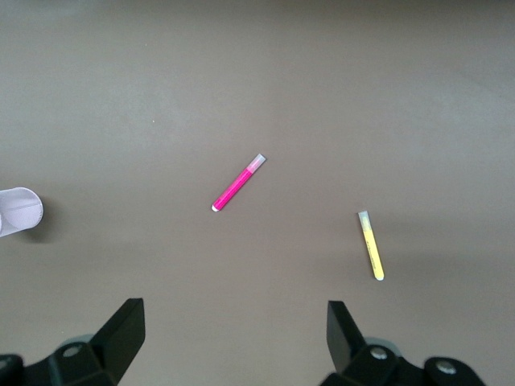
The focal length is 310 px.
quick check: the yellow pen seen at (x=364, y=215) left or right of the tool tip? Right.
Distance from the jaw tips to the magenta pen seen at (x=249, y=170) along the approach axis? Roughly 40.7 cm.
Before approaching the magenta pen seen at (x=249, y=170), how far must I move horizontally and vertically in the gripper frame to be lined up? Left by 0.3 cm and up by 5.5 cm.
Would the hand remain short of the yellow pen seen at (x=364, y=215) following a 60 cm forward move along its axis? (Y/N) N
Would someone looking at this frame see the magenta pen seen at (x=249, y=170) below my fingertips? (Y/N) N.
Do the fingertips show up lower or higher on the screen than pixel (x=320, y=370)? Higher.
